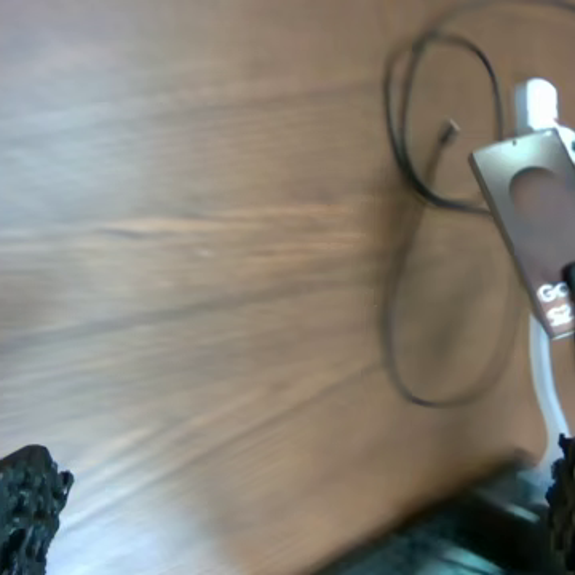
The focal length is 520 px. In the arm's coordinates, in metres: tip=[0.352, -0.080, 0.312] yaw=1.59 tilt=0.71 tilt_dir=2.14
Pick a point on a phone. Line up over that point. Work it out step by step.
Phone: at (542, 206)
Where the gripper would land: (31, 293)
Error right in the picture ≈ 0.343 m
Error up in the picture ≈ 0.065 m
Picture right, in the arm's axes = (cos(yaw), sin(yaw)) = (cos(1.59), sin(1.59)) = (-0.019, 1.000)
Picture up, in the arm's axes = (-sin(yaw), cos(yaw)) = (-1.000, -0.019)
Move = error right * picture right + error up * picture up = 0.343 * (-0.019, 1.000) + 0.065 * (-1.000, -0.019) = (-0.072, 0.342) m
Target = tip + move = (0.352, -0.080) + (-0.072, 0.342) = (0.280, 0.262) m
Distance to move = sqrt((-0.072)^2 + 0.342^2) = 0.349 m
Lined up before moving (within 0.02 m)? 0.349 >= 0.02, so no
